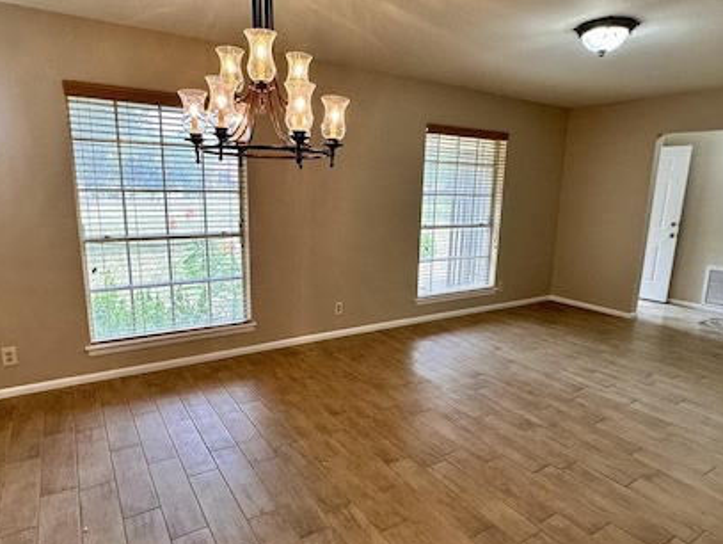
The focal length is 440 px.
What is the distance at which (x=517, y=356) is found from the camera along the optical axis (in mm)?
3954

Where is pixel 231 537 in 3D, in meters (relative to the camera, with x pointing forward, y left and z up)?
(1.81, 0.55, -1.13)

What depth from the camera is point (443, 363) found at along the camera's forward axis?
375cm

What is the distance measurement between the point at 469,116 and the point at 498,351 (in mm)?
2554

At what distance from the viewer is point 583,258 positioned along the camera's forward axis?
571 centimetres

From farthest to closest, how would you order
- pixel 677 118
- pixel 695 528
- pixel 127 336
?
pixel 677 118, pixel 127 336, pixel 695 528

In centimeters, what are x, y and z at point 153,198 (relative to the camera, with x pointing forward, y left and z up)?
(332, 157, 55)

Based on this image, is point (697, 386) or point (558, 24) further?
point (697, 386)

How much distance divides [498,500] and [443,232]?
131 inches

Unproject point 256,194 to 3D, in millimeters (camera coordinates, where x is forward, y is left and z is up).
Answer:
(3664, 877, 636)

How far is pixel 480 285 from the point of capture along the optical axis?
5.52 m

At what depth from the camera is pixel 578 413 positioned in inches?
115

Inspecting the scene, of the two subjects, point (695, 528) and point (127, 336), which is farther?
point (127, 336)

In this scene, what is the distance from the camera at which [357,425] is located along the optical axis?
2710 mm

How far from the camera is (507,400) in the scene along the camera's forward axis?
3085 millimetres

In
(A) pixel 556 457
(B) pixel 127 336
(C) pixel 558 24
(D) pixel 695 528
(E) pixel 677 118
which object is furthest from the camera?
(E) pixel 677 118

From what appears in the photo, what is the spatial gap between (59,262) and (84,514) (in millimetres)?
1809

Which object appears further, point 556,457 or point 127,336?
point 127,336

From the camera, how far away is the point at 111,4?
2.70m

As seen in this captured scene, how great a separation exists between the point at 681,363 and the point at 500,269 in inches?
85.1

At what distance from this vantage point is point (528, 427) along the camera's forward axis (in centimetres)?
274

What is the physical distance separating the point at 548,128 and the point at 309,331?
396 centimetres

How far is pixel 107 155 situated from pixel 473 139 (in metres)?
3.67
